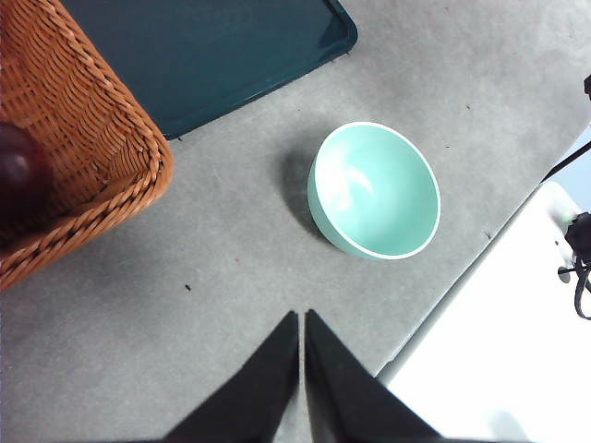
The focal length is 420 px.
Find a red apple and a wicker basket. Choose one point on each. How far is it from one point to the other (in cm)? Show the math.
Red apple: pixel (25, 168), depth: about 24.4 cm
Wicker basket: pixel (62, 92), depth: about 29.0 cm
Difference in the image plane: about 5.8 cm
Depth difference = 29.0 - 24.4 = 4.6 cm
Distance = sqrt(difference in the image plane^2 + depth difference^2) = sqrt(5.8^2 + 4.6^2) = 7.4 cm
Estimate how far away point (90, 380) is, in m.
0.270
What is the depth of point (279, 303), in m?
0.337
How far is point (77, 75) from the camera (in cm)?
27.7
